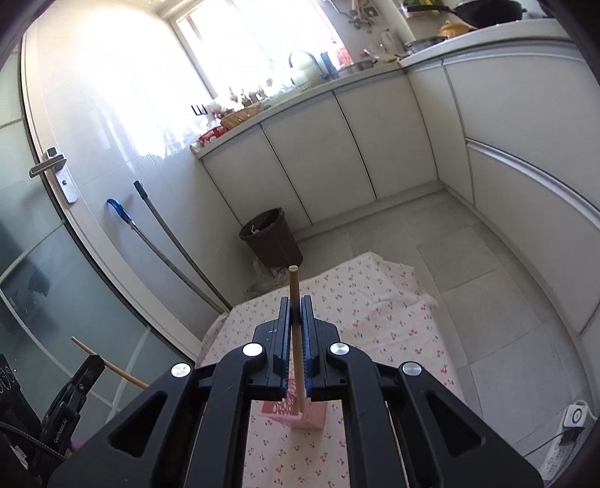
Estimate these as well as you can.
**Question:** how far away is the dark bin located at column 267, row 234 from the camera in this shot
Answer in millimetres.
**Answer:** 1096 millimetres

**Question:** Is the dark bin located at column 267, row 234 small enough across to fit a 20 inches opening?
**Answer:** Yep

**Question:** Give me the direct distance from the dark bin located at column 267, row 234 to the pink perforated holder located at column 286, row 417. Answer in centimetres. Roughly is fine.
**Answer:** 89 centimetres

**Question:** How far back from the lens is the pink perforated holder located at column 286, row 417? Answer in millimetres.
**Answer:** 278 millimetres

